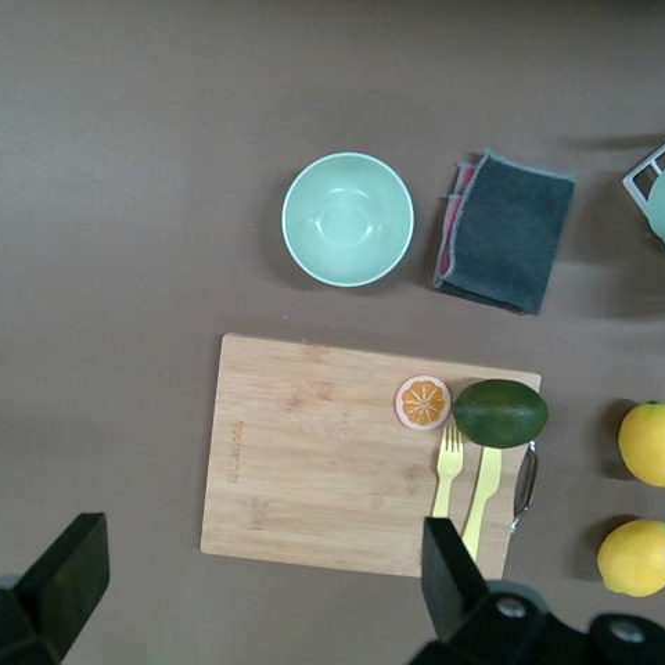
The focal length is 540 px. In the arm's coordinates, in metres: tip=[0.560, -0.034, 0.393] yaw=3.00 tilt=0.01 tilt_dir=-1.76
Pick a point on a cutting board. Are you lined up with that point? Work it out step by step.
Cutting board: at (319, 478)
Where the gripper would land: (291, 352)
Gap right in the picture ≈ 0.028 m
Gap up in the picture ≈ -0.133 m
Picture right, in the arm's axes = (cos(yaw), sin(yaw)) = (cos(3.00), sin(3.00)) = (-0.990, 0.141)
Picture up, in the arm's axes = (-sin(yaw), cos(yaw)) = (-0.141, -0.990)
Move = gap right * picture right + gap up * picture up = 0.028 * (-0.990, 0.141) + (-0.133) * (-0.141, -0.990) = (-0.009, 0.136) m
Target = tip + move = (0.560, -0.034) + (-0.009, 0.136) = (0.551, 0.102) m
Length of the move = sqrt((-0.009)^2 + 0.136^2) = 0.136 m
Lined up (within 0.02 m)? 0.136 >= 0.02, so no
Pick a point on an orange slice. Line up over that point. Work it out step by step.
Orange slice: at (423, 395)
Where the gripper would land: (291, 352)
Gap right in the picture ≈ 0.134 m
Gap up in the picture ≈ -0.045 m
Picture right, in the arm's axes = (cos(yaw), sin(yaw)) = (cos(3.00), sin(3.00)) = (-0.990, 0.141)
Picture up, in the arm's axes = (-sin(yaw), cos(yaw)) = (-0.141, -0.990)
Move = gap right * picture right + gap up * picture up = 0.134 * (-0.990, 0.141) + (-0.045) * (-0.141, -0.990) = (-0.126, 0.063) m
Target = tip + move = (0.560, -0.034) + (-0.126, 0.063) = (0.434, 0.029) m
Length of the move = sqrt((-0.126)^2 + 0.063^2) = 0.141 m
Already lined up (within 0.02 m)? 0.141 >= 0.02, so no
